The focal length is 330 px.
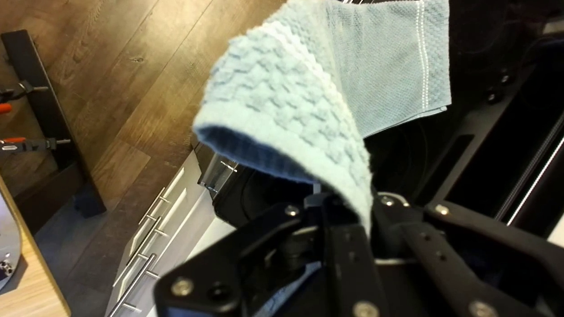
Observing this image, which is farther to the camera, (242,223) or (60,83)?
(60,83)

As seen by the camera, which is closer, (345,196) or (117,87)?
(345,196)

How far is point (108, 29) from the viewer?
121.8 centimetres

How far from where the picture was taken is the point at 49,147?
0.675 meters

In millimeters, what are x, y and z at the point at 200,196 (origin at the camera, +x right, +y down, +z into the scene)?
(-180, 84, 737)

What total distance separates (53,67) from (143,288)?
3.107 ft

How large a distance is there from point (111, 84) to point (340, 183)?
1.338 m

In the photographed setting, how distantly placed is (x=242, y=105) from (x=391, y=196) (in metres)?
0.069

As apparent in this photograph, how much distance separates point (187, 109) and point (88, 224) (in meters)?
0.587

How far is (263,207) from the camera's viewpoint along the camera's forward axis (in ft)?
1.844

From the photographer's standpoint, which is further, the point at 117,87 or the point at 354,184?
the point at 117,87

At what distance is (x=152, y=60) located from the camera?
1278 mm

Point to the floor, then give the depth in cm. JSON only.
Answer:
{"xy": [144, 64], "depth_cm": 127.1}

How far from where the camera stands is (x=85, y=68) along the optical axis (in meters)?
1.213

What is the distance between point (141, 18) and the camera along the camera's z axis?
1247 mm

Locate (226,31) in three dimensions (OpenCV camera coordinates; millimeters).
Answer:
(-225, -520, 1354)

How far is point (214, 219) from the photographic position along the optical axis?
538mm

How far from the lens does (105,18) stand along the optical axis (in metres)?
1.211
